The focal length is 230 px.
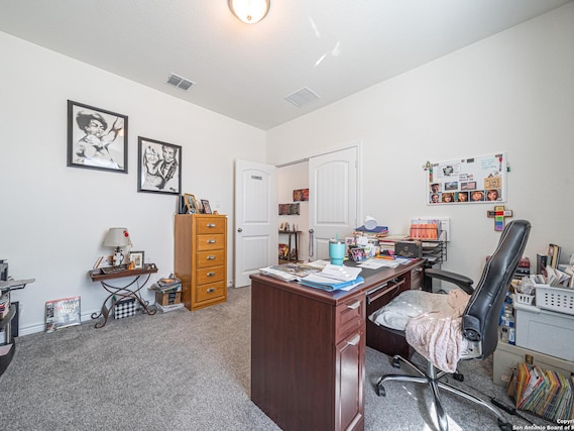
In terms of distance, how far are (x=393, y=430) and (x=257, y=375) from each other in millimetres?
749

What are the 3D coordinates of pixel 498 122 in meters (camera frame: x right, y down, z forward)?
(1.85, -0.82, 2.10)

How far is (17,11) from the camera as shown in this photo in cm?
172

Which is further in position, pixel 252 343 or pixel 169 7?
pixel 169 7

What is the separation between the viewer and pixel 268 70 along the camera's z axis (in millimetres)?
2497

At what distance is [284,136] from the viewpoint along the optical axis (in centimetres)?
393

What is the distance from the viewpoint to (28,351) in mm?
1740

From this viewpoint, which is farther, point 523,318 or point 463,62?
point 463,62

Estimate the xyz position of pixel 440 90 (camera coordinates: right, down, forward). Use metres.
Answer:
(1.55, -1.28, 2.40)

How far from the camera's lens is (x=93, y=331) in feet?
6.89

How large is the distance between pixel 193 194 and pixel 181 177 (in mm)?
293

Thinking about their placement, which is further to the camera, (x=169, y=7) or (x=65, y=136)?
(x=65, y=136)

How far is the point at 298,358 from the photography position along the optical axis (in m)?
1.08

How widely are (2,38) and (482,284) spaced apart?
13.3 feet

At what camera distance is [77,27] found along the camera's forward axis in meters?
1.89

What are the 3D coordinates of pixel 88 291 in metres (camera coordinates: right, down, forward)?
(-2.17, 0.82, 2.36)

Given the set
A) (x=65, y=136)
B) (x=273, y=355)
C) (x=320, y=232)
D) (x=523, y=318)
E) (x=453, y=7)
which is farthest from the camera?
(x=320, y=232)

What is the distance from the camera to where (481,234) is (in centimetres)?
218

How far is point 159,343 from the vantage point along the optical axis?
6.35 ft

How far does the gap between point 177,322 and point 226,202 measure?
1.89 meters

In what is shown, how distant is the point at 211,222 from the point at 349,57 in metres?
2.39

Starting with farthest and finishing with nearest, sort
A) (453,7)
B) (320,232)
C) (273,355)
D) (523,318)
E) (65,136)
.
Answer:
(320,232)
(65,136)
(453,7)
(523,318)
(273,355)

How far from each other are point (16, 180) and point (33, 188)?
0.42 feet
